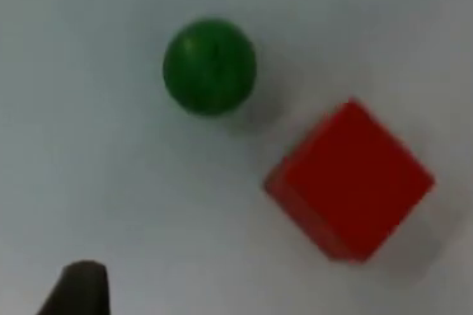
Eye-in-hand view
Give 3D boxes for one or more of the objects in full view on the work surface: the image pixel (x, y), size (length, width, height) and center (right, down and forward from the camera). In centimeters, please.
red cube: [350, 183]; [5.0, 5.0, 5.5]; [4.3, 1.2, 35.5] cm

